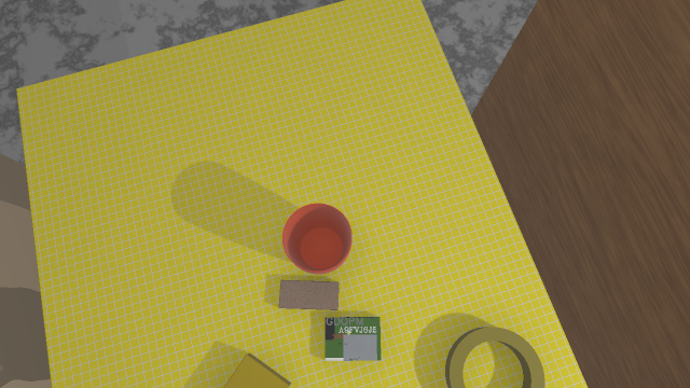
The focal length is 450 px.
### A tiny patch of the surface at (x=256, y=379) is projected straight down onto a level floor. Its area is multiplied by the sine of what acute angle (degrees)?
90

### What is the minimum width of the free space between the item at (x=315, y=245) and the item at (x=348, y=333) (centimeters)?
5.3

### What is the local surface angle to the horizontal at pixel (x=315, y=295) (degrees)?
0

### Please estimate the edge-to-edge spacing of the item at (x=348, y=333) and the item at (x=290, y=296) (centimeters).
0.8

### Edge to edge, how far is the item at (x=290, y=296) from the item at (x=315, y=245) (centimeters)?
1.2

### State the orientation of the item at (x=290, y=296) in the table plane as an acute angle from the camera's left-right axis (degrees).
2

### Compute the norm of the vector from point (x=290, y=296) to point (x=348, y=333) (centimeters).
8.2

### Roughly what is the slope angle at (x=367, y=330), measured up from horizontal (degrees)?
0

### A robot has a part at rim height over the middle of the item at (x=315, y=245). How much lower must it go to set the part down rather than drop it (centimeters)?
7.4

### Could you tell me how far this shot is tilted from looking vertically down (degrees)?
16

